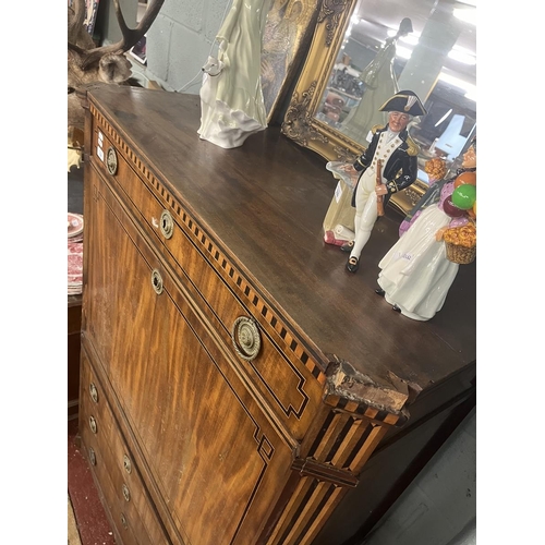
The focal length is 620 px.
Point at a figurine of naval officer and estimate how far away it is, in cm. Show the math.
Location: (390, 169)
Edge pixels: (349, 269), (410, 91)
Span in pixels = √((410 − 349)² + (269 − 91)²) = 188 px
Physical span ≈ 22.9 cm
Distance from the camera = focal length × physical span ÷ span in pixels = 620 × 22.9 ÷ 188 = 75.5 cm
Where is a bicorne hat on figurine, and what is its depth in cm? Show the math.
Location: (404, 104)
Edge pixels: (380, 106), (423, 105)
Span in pixels = √((423 − 380)² + (106 − 105)²) = 43 px
Physical span ≈ 5.0 cm
Distance from the camera = focal length × physical span ÷ span in pixels = 620 × 5.0 ÷ 43 = 72.1 cm
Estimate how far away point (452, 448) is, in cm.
106.9
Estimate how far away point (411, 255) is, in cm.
72.2
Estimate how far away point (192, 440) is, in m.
0.941
